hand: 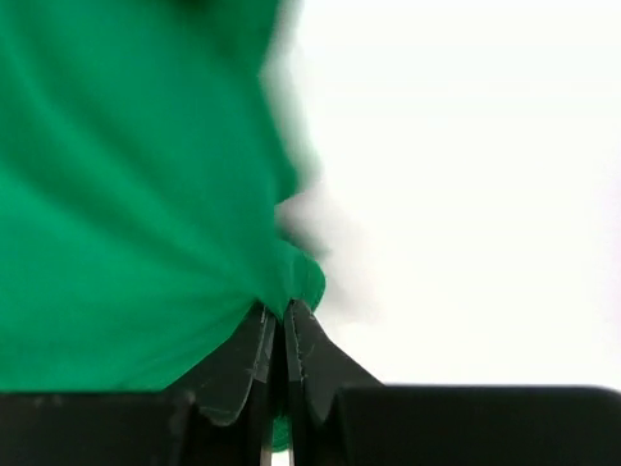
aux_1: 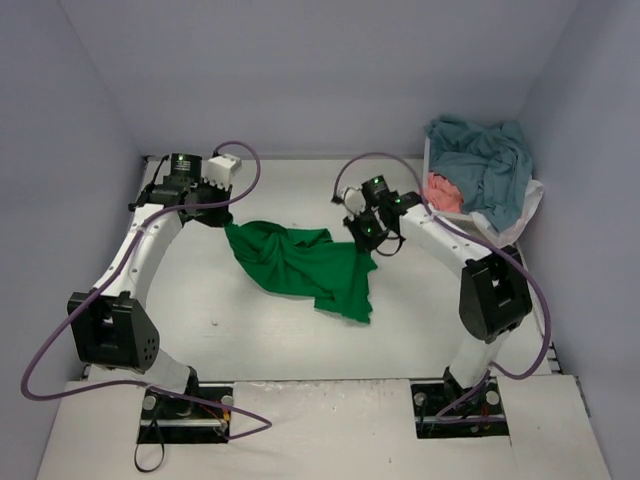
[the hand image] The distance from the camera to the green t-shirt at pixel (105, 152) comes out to 6.9 in.
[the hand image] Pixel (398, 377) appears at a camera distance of 10.2 in.
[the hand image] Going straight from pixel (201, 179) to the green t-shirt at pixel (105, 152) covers 1.4 in.
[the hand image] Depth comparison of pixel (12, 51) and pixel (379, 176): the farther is pixel (379, 176).
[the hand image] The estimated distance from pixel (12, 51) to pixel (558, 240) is 9.4 in.
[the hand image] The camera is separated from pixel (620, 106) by 8.6 in.
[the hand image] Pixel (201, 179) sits 6.9 in from the camera.
